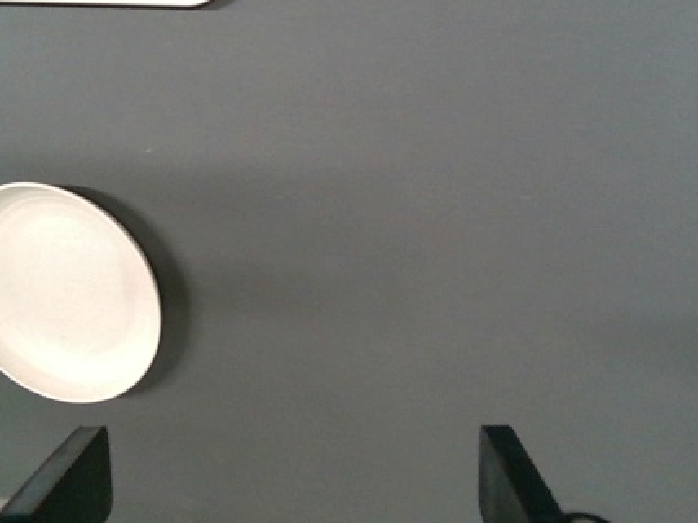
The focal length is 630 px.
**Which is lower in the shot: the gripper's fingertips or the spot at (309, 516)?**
the spot at (309, 516)

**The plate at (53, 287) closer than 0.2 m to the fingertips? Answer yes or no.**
no

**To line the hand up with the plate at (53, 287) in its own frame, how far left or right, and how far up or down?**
left: 0.218 m, down: 0.037 m

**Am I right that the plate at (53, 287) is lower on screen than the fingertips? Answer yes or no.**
no

